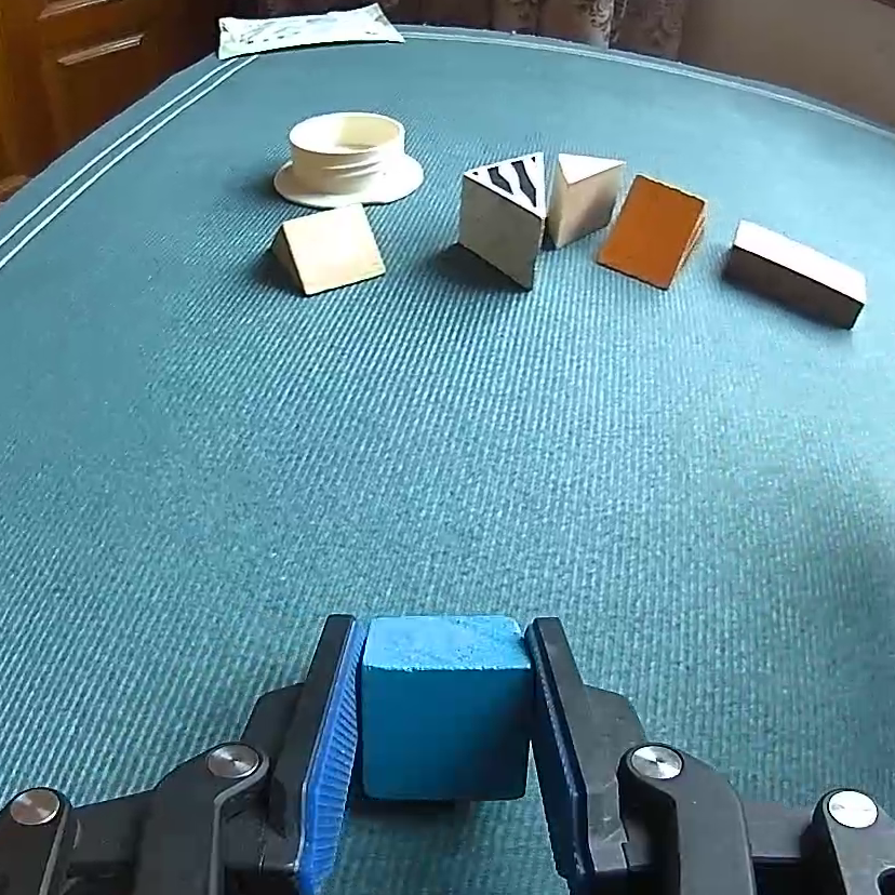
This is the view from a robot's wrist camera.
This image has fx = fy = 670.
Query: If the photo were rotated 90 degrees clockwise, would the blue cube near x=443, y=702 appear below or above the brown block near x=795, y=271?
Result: above
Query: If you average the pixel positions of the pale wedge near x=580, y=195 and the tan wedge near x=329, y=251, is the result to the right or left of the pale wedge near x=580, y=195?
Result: left
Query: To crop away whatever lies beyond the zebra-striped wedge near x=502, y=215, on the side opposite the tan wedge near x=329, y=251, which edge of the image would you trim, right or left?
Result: right
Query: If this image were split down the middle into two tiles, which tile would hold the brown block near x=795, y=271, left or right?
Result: right
